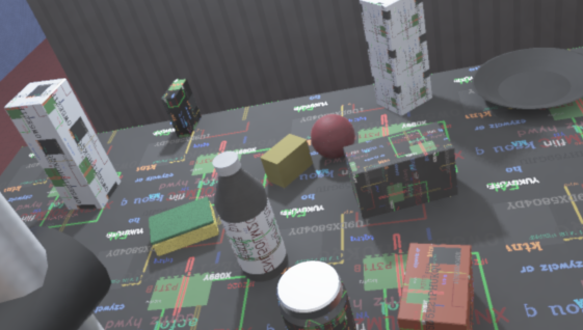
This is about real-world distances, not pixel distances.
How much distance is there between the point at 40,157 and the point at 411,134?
0.576m

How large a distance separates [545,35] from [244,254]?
0.940 metres

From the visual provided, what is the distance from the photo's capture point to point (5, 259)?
45.3 centimetres

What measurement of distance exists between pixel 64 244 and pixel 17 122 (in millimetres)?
422

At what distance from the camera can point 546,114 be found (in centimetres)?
85.5

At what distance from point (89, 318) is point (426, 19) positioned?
100.4 centimetres

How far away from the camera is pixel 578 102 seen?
0.860 meters

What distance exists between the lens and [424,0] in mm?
1250

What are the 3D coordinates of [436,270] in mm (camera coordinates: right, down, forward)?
(147, 107, 576)

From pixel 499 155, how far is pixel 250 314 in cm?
41.2

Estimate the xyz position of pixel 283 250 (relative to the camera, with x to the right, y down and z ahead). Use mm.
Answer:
(-11, 110, 720)

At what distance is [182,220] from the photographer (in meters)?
0.810

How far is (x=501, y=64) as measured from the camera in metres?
0.962

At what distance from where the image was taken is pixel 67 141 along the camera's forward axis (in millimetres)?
860

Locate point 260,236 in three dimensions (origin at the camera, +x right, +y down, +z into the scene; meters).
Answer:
(-0.038, 0.086, 0.677)

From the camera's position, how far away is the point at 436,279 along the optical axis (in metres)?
0.567

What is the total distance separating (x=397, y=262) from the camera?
69.5 cm
